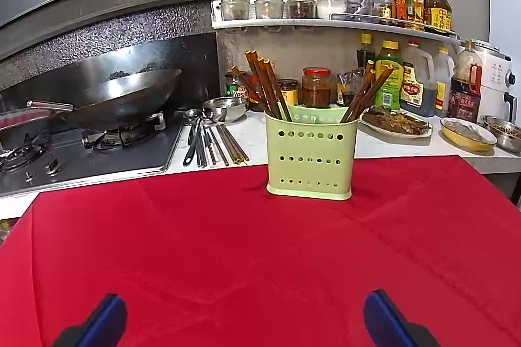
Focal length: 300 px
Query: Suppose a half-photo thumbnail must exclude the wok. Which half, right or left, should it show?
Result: right
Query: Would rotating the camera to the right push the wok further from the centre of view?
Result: yes
